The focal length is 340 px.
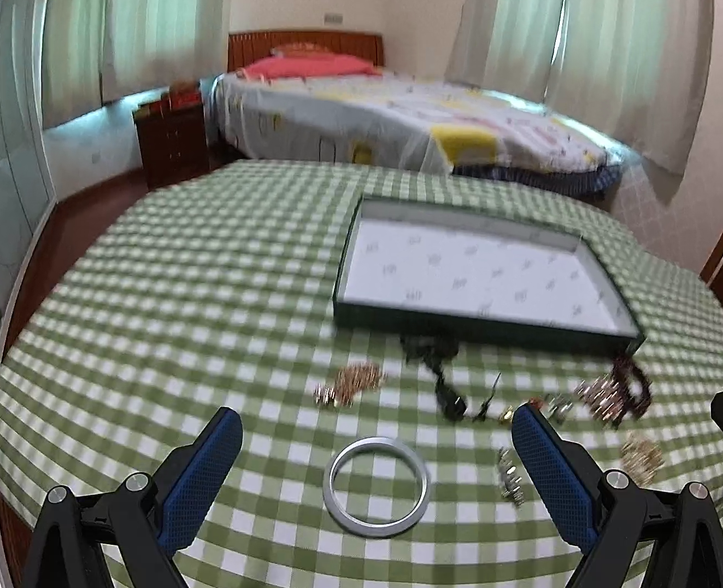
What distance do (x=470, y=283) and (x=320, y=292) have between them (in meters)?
0.163

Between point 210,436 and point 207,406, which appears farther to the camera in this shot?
point 207,406

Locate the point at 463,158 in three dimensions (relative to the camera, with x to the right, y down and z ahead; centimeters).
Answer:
(23.4, -32.2, 71.9)

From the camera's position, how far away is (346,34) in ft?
7.170

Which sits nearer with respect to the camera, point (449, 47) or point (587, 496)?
point (587, 496)

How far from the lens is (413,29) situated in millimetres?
2081

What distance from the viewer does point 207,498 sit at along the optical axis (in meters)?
0.075

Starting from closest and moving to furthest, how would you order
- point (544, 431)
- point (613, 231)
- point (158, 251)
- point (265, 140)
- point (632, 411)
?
point (544, 431) → point (632, 411) → point (158, 251) → point (613, 231) → point (265, 140)

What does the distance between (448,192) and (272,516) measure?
536 mm

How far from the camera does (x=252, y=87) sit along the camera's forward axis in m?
1.397

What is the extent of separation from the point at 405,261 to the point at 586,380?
0.235 metres

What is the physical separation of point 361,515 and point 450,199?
1.558 ft

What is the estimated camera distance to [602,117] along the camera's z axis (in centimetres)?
123.4

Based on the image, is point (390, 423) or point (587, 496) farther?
point (390, 423)

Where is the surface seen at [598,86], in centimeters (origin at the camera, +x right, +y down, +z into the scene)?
(120.9, -112.5, 116.7)

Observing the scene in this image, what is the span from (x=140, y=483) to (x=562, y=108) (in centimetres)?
212.4

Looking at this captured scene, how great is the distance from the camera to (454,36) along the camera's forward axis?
183.7 centimetres

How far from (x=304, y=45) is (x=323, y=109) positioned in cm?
149.9

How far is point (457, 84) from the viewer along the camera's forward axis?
194.6 cm

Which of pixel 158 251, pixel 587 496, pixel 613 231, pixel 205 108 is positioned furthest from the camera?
pixel 205 108

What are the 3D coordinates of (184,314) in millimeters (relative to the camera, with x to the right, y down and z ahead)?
(-175, 18, 298)

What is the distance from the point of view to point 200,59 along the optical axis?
5.488 feet

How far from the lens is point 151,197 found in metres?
0.502
